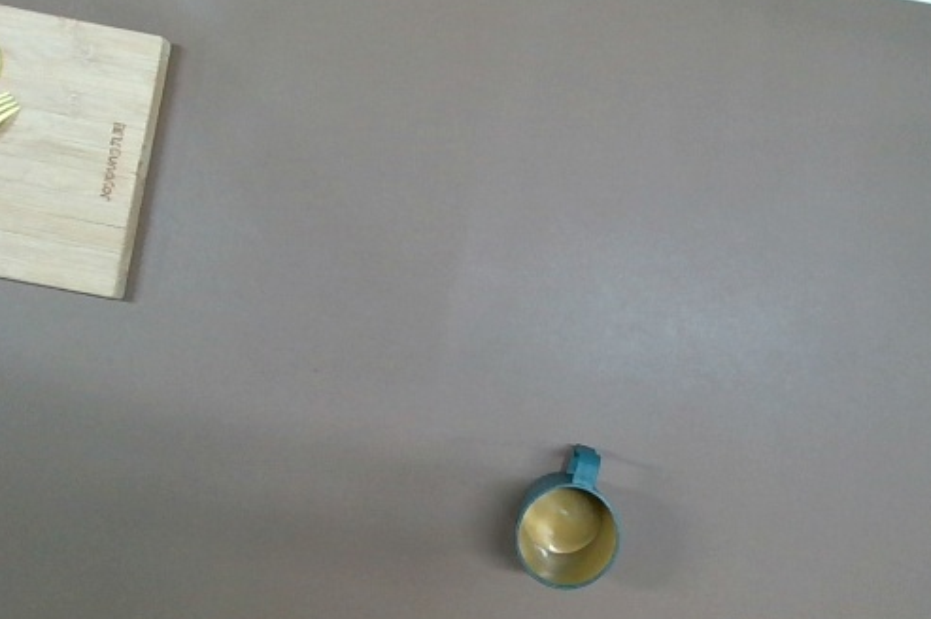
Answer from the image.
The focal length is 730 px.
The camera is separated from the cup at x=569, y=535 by 65.4cm.
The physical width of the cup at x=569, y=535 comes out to 8.7cm.
